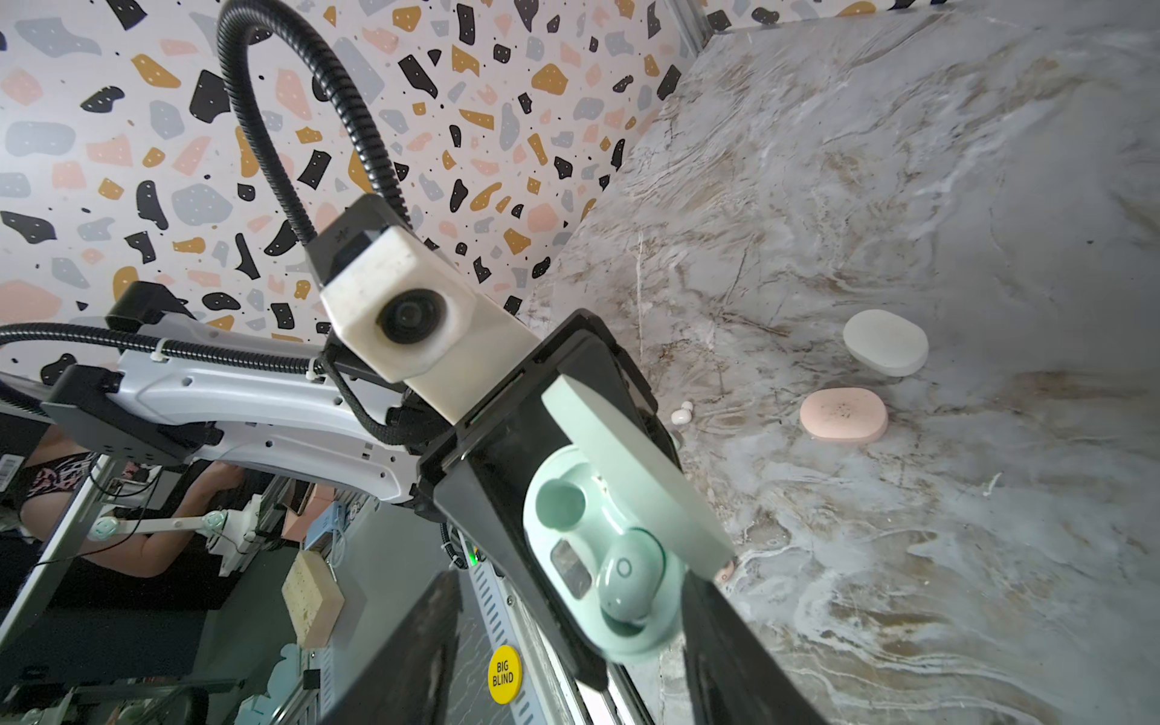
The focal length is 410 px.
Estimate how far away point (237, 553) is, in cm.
111.7
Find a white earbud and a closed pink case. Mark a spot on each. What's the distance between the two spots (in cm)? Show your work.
White earbud: pixel (681, 414), depth ≈ 43.8 cm
Closed pink case: pixel (843, 415), depth ≈ 32.6 cm
Gap in the image plane ≈ 10.2 cm
Depth gap = 43.8 − 32.6 = 11.2 cm
Total distance = √(gap in the image plane² + depth gap²) = √(10.2² + 11.2²) = 15.1 cm
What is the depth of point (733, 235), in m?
0.50
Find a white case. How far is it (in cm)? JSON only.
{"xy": [886, 342], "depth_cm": 32.9}
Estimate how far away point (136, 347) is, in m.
0.30
